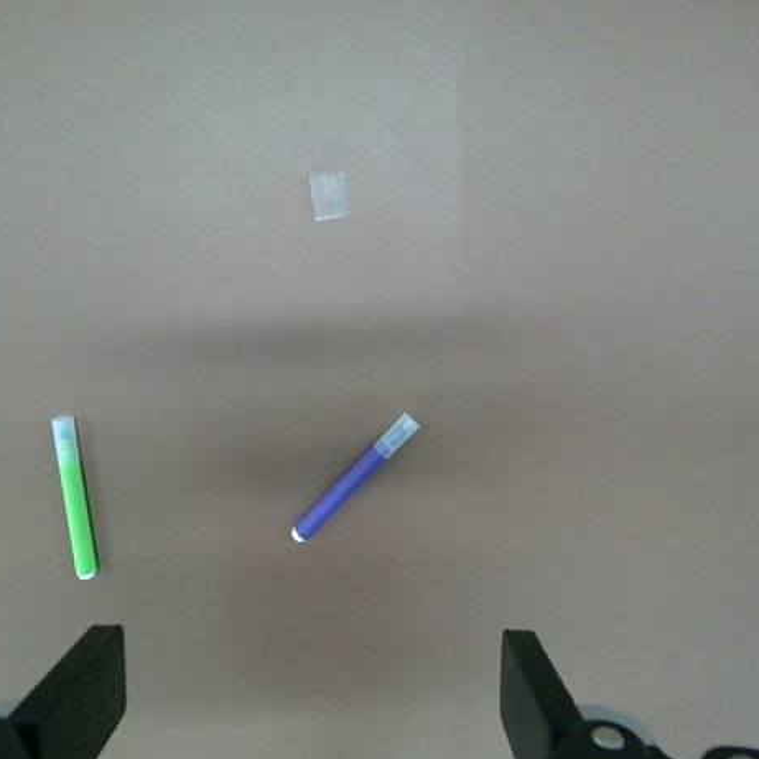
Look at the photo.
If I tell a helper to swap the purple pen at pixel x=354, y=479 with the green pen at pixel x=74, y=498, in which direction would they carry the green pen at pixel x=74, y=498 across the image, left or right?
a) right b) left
a
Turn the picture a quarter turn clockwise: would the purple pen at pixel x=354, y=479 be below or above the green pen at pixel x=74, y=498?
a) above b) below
b
